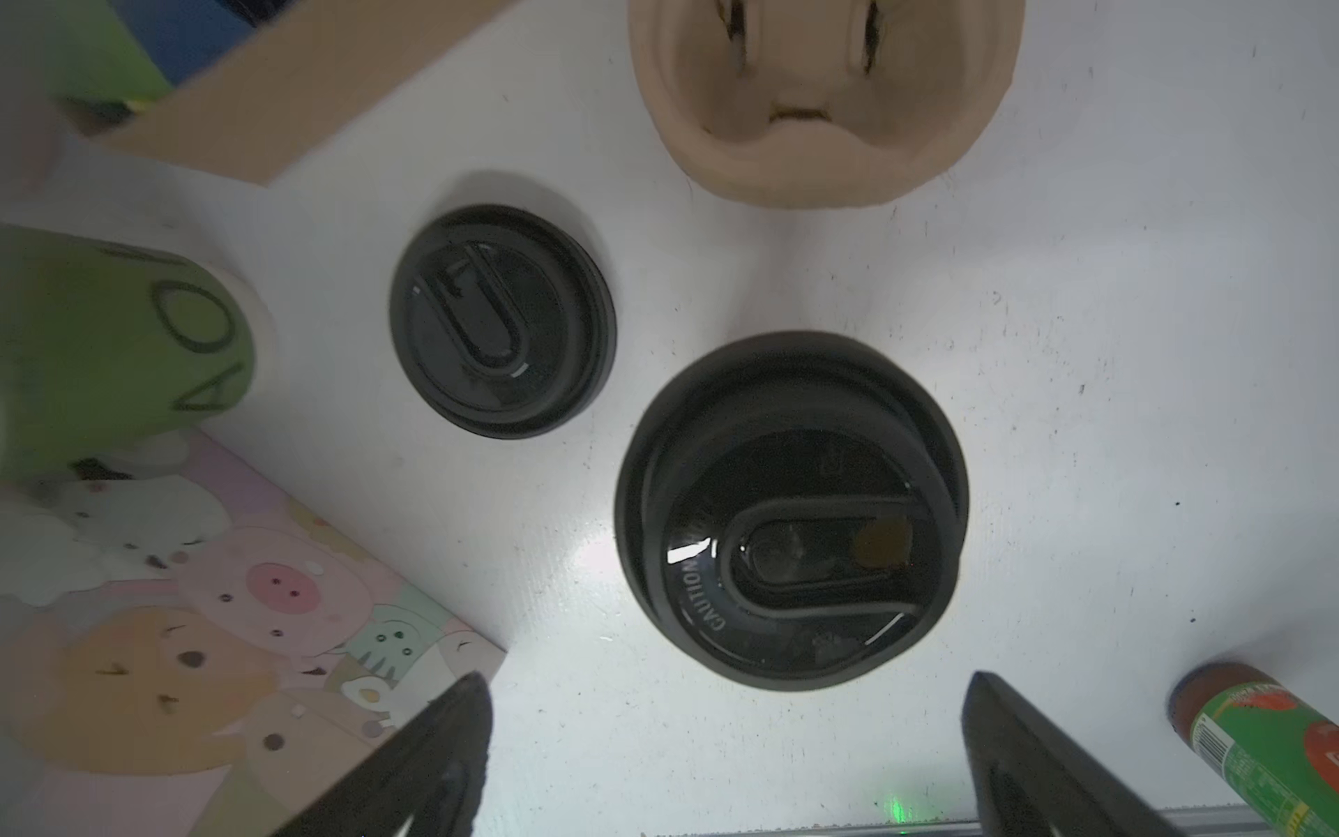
- The black lid at (499,291): how wide (cm)? Tell me briefly.
- The black lid at (499,291): about 8.7 centimeters.
